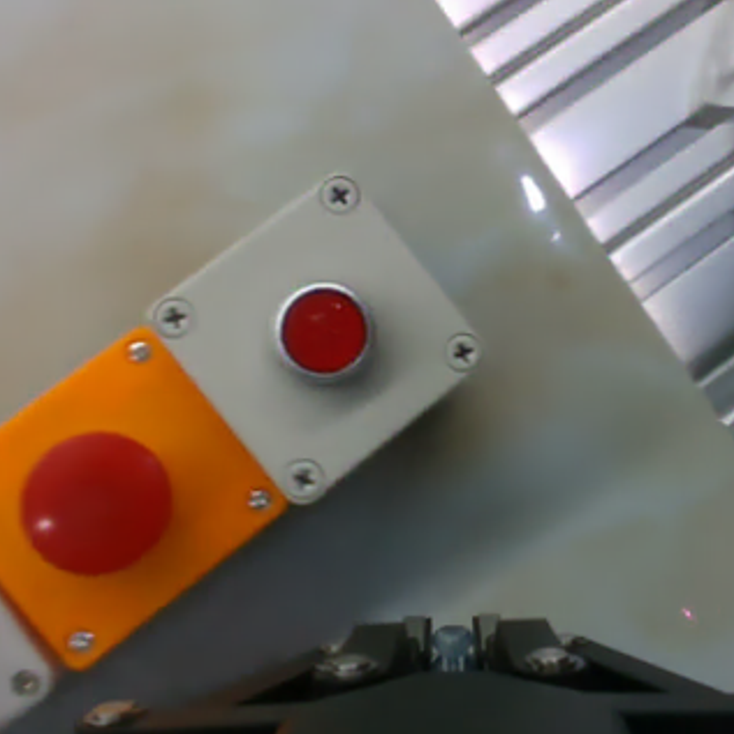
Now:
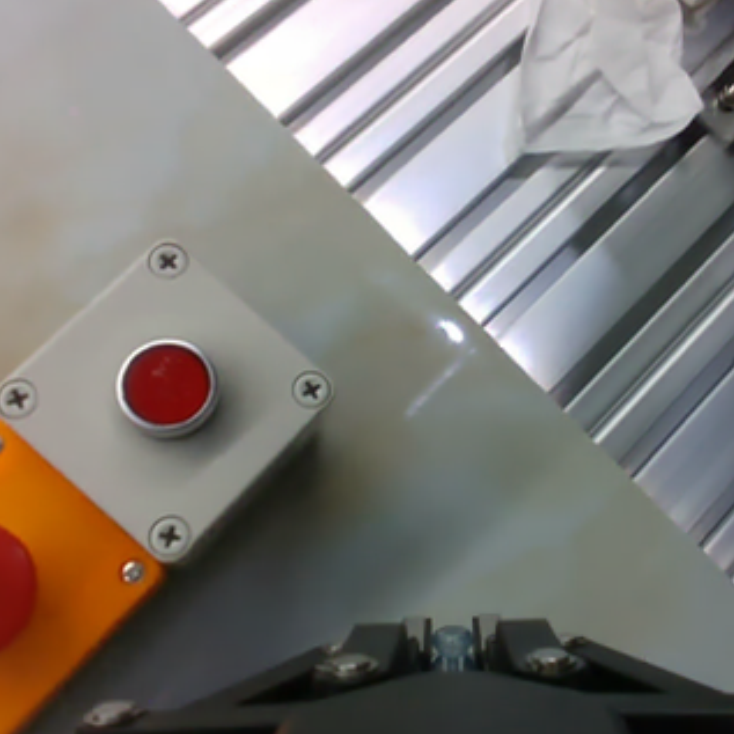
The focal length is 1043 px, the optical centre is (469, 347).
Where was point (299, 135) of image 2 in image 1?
[478, 50]
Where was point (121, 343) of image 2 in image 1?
[284, 279]
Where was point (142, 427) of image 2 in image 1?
[294, 369]
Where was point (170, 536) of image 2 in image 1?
[304, 478]
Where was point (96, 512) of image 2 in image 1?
[232, 438]
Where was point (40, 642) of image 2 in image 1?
[164, 556]
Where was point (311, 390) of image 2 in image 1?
[463, 352]
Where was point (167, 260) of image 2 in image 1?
[339, 194]
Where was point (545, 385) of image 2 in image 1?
[684, 356]
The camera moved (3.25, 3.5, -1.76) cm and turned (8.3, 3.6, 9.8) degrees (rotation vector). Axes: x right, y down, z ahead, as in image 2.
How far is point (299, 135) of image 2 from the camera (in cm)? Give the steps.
Same point in image 1: (478, 50)
Lens distortion: small
Without the rotation = (478, 50) rotated by (-8.3, -3.6, -9.8) degrees = (377, 215)
Shift in y = 215 − 135 = 80 px
Pixels from centre = 215 − 347 = -132 px
Depth = (focal length × move down − pixels from centre × move ahead) / shift = (1043 × 3.5 − (-132) × (-1.76)) / 80 = (3650.5 − 232.32) / 80 = 3418.18 / 80 = 42.7 cm
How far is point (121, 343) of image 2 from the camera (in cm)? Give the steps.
Same point in image 1: (284, 279)
Lens distortion: small
Without the rotation = (284, 279) rotated by (-8.3, -3.6, -9.8) degrees = (219, 469)
Shift in y = 469 − 343 = 126 px
Pixels from centre = 469 − 347 = 122 px
Depth = (focal length × move down − pixels from centre × move ahead) / shift = (1043 × 3.5 − 122 × (-1.76)) / 126 = (3650.5 − (-214.72)) / 126 = 3865.22 / 126 = 30.7 cm
